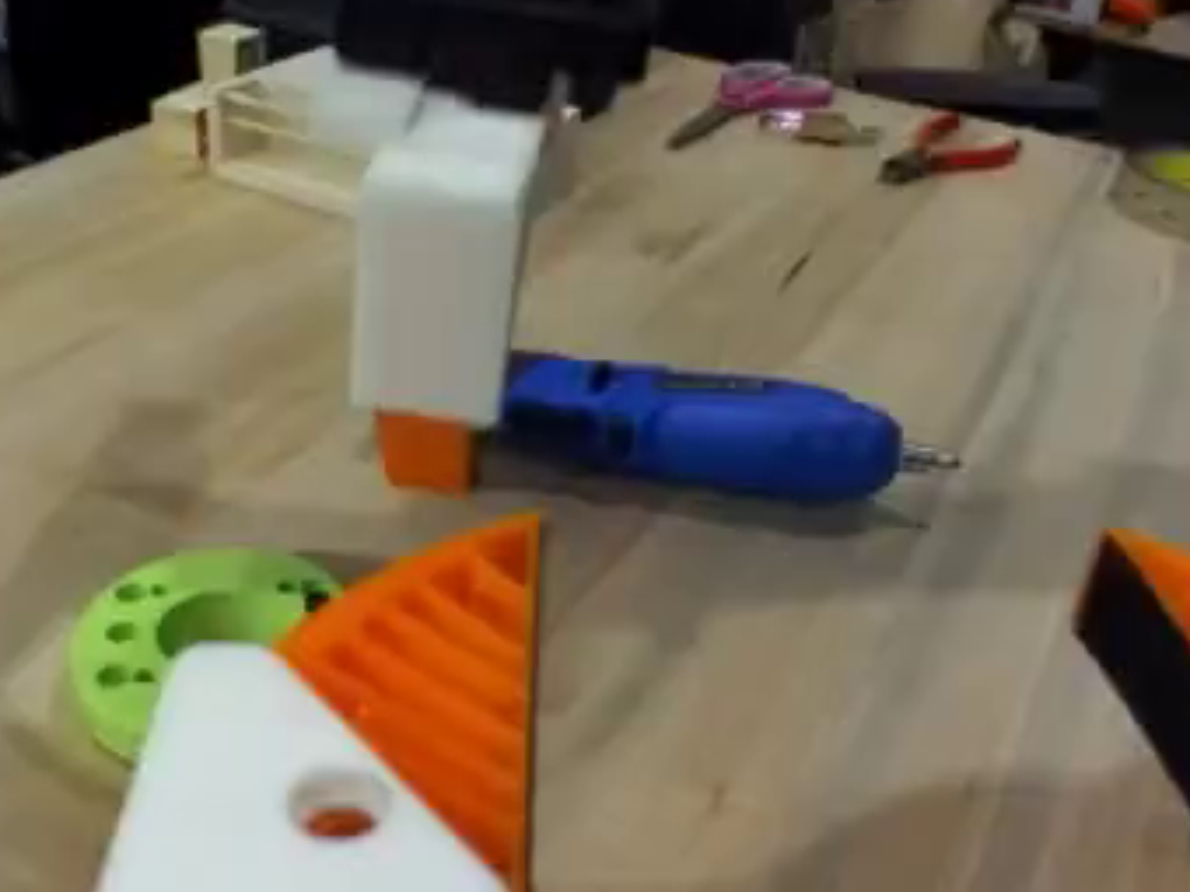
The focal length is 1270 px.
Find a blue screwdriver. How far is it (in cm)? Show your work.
Position in the image: (740, 435)
Opposite edges: (721, 491), (737, 377)
Size in the image = √((737 - 721)² + (491 - 377)²) = 115 px
Physical size ≈ 4.4 cm
Distance from the camera = focal length · physical size / size in the image = 1270 · 4.4 / 115 = 48.6 cm
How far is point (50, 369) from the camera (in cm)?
55.4
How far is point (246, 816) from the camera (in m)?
0.146
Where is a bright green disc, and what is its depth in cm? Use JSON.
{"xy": [204, 596], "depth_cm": 40.5}
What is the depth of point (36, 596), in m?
0.428
